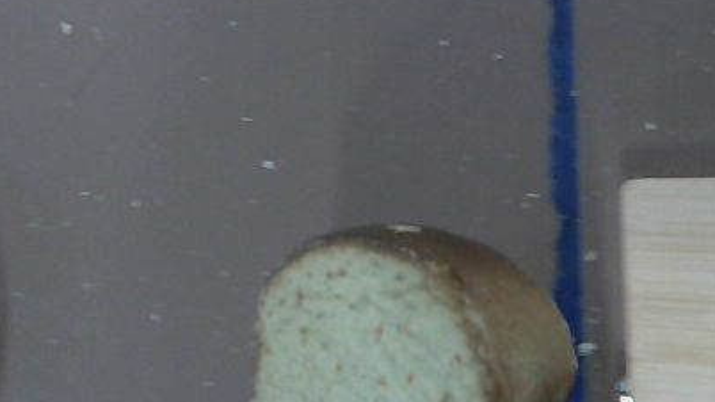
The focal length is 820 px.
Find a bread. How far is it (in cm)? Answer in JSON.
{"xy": [415, 360], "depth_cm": 16.3}
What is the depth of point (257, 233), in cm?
33.1
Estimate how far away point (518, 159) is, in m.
0.288
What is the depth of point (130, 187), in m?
0.361
